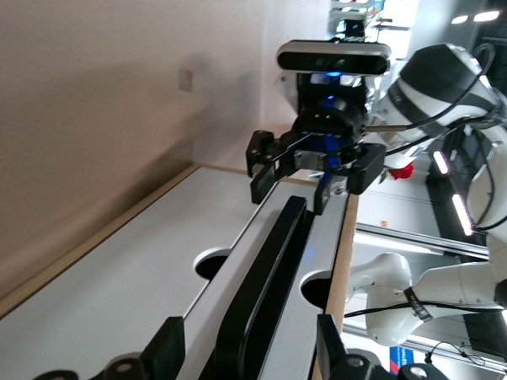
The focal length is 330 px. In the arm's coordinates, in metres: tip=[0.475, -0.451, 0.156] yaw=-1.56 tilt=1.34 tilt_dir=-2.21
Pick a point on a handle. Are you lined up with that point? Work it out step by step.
Handle: pixel (264, 270)
Where the gripper would land, going straight down: (241, 326)
Error right in the picture: about 0.042 m
Error up in the picture: about -0.006 m (measured in the arm's xy plane; from this camera angle, the point appears above the landing spot)
Picture right, in the arm's axes = (cos(yaw), sin(yaw)) = (cos(-1.56), sin(-1.56)) = (0.011, -1.000)
Picture up, in the arm's axes = (-sin(yaw), cos(yaw)) = (1.000, 0.011)
Move = error right * picture right + error up * picture up = 0.042 * (0.011, -1.000) + (-0.006) * (1.000, 0.011) = (-0.006, -0.042) m
Target = tip + move = (0.475, -0.451) + (-0.006, -0.042) = (0.469, -0.493) m
Length of the move = sqrt((-0.006)^2 + (-0.042)^2) = 0.042 m
Lined up (within 0.02 m)? 0.042 >= 0.02, so no
